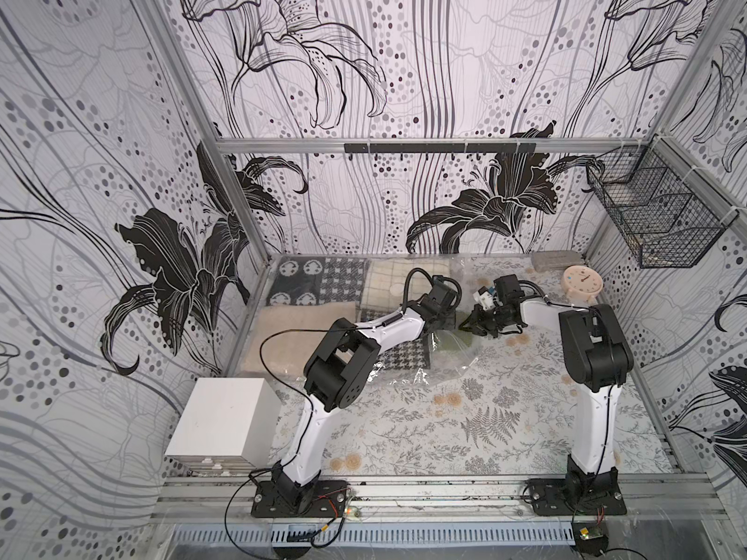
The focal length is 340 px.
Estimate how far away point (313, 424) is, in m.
0.594
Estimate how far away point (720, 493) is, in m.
0.744
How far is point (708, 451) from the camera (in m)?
0.778
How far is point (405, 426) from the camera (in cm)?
85.6
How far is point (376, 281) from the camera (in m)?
1.097
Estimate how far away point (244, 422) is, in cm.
72.4
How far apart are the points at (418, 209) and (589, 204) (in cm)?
56.2
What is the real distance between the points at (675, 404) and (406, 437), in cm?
69.1
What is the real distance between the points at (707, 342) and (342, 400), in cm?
82.3
